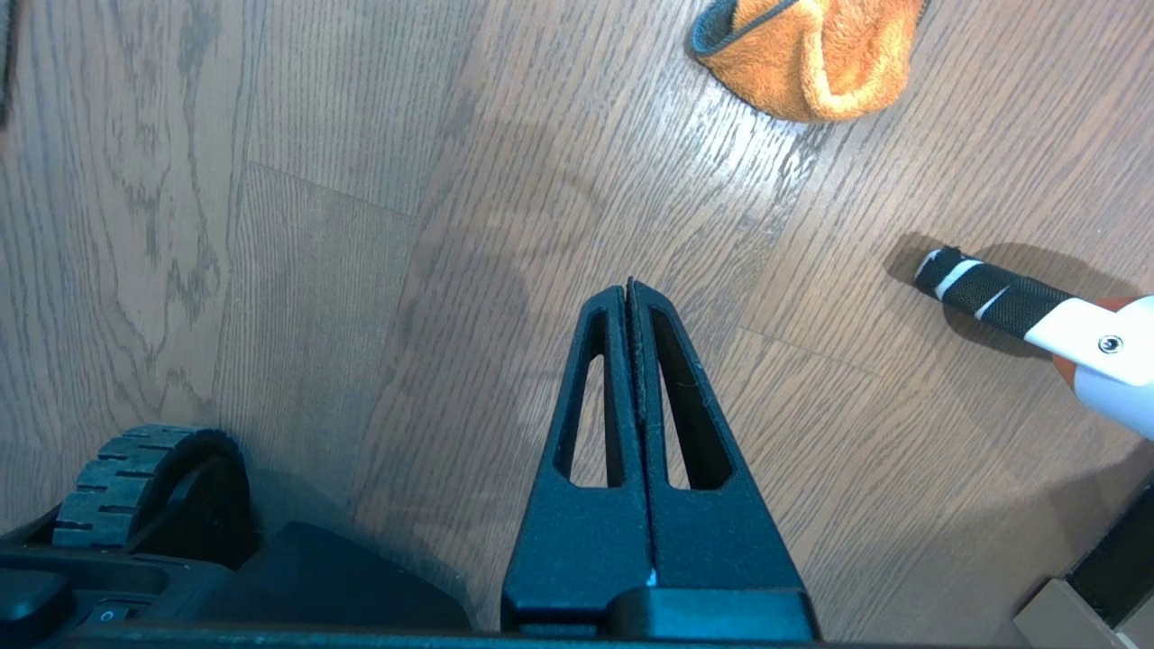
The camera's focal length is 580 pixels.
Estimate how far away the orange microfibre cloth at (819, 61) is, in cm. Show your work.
Physical size ~ 11.8 cm
Opposite edges: (700, 61), (908, 61)
Apparent size = 908 - 700 = 208 px
Depth = focal length * physical size / apparent size = 580 * 11.8 / 208 = 32.9 cm
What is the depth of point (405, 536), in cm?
52.2
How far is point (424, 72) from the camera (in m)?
0.386
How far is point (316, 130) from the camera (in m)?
0.402
